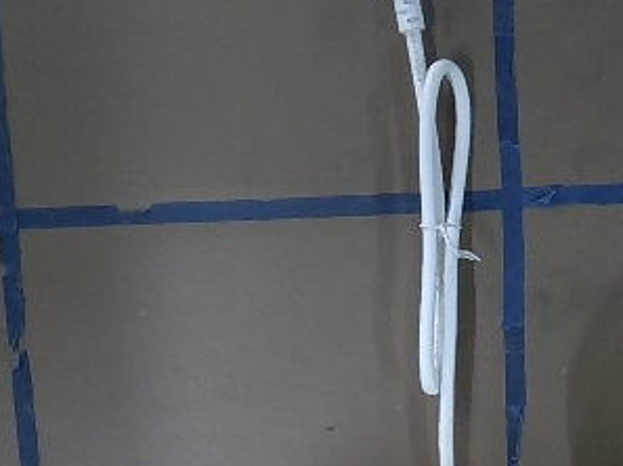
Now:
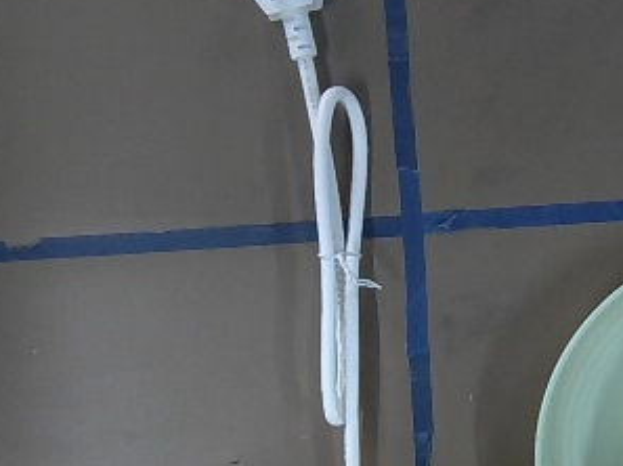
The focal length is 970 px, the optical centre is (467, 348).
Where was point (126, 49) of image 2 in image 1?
[240, 20]
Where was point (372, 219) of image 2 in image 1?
[472, 192]
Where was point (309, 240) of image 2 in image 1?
[410, 211]
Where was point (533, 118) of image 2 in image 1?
out of view
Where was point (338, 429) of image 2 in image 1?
[433, 398]
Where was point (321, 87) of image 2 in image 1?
[428, 60]
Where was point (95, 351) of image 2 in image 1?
[200, 315]
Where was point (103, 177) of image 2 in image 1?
[214, 145]
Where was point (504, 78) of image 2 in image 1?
[609, 55]
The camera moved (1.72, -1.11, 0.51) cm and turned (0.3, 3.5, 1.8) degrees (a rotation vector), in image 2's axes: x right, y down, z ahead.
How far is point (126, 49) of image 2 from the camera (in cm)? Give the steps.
Same point in image 1: (240, 20)
Lens distortion: small
Without the rotation = (240, 20) rotated by (-0.3, -3.5, -1.8) degrees = (167, 29)
Disparity in x = 167 - 126 = 41 px
Pixels from centre = 167 - 467 = -300 px
Depth = (focal length × move right - pixels from centre × move ahead) / disparity = (970 × 1.72 - (-300) × 0.51) / 41 = (1668.4 - (-153)) / 41 = 1821.4 / 41 = 44.4 cm
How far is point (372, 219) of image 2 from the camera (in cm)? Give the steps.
Same point in image 1: (472, 192)
Lens distortion: small
Without the rotation = (472, 192) rotated by (-0.3, -3.5, -1.8) degrees = (408, 198)
Disparity in x = 408 - 372 = 36 px
Pixels from centre = 408 - 467 = -59 px
Depth = (focal length × move right - pixels from centre × move ahead) / disparity = (970 × 1.72 - (-59) × 0.51) / 36 = (1668.4 - (-30.09)) / 36 = 1698.49 / 36 = 47.2 cm
